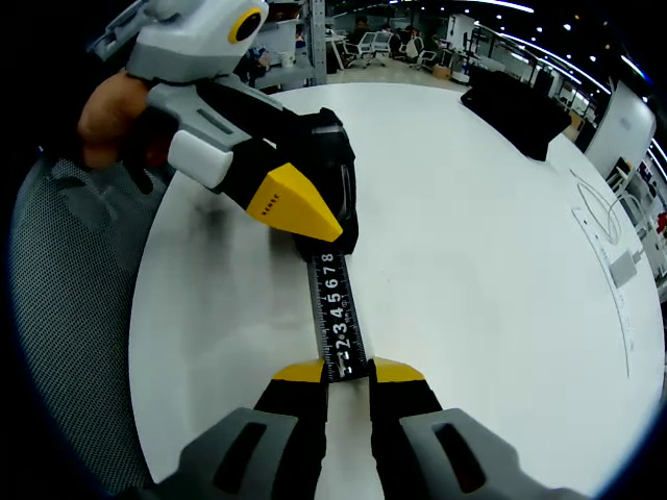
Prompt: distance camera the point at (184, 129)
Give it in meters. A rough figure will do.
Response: 0.08

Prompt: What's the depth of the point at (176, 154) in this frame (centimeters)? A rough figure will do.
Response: 8

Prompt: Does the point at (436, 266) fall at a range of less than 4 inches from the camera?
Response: Nope.

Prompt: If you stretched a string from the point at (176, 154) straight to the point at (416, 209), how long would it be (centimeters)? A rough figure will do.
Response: 19

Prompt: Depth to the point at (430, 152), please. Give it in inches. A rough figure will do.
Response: 9

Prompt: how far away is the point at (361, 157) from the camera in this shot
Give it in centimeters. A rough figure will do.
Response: 23

